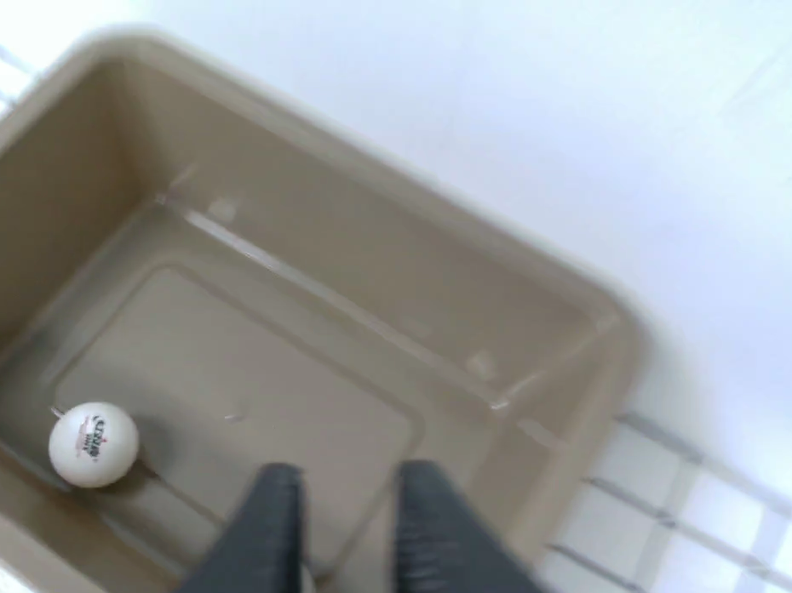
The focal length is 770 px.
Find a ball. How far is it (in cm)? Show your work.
Location: (92, 436)
Edge pixels: (48, 444), (138, 444)
Size in the image = 138 - 48 = 90 px
Physical size: about 4.1 cm
Distance from the camera = focal length * physical size / size in the image = 770 * 4.1 / 90 = 35.1 cm
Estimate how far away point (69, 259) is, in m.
0.414
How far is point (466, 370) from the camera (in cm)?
40.4
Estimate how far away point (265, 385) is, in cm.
39.9
